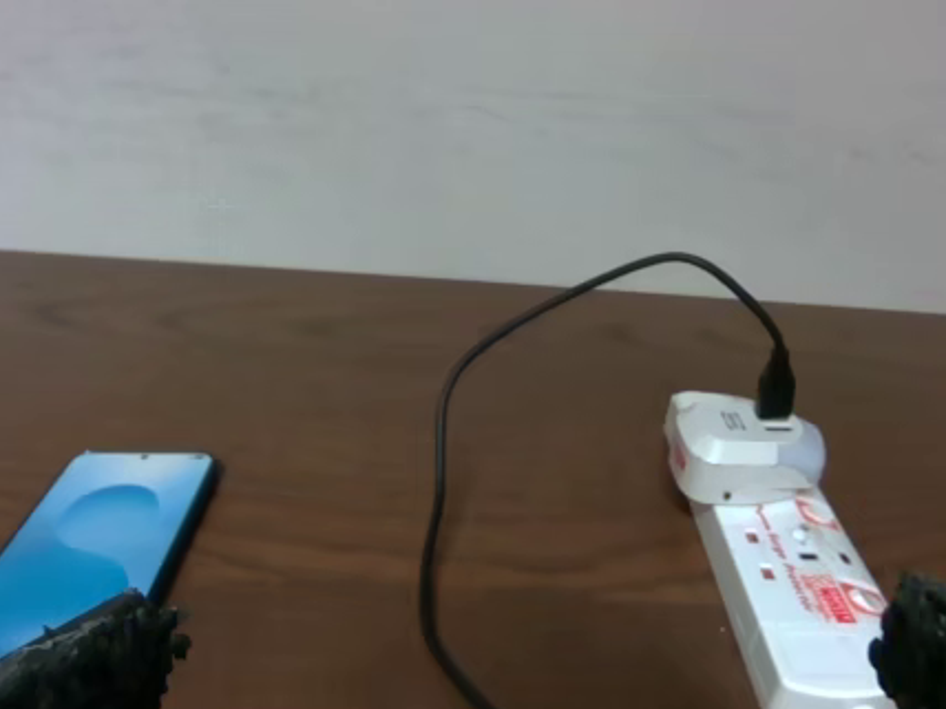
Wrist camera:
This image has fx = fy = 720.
(1) Which side of the fingers is the white adapter seen at x=805, y=604 on, and how far over, in inches?
Solution: Right 4.8 inches
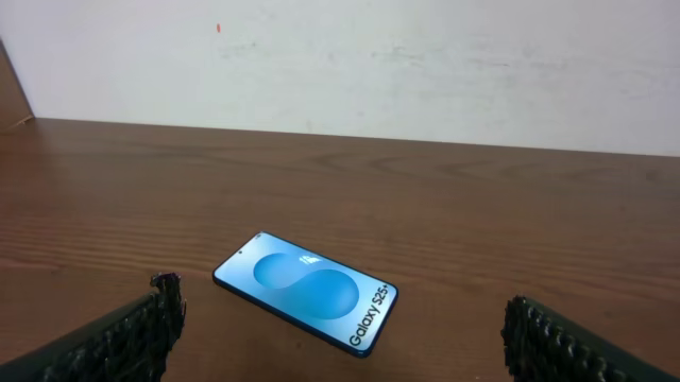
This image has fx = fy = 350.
(2) Which side of the fingers is the phone seen at x=324, y=296 on, and how far over, in inches?
Solution: Left 0.6 inches
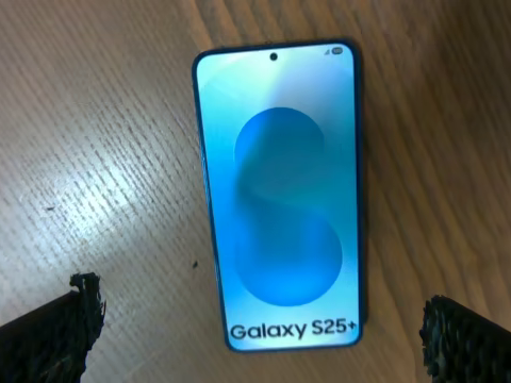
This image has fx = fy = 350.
(3) Which side of the fingers is the phone seen at x=276, y=90 on, and how far over, in inches?
Solution: Right 0.3 inches
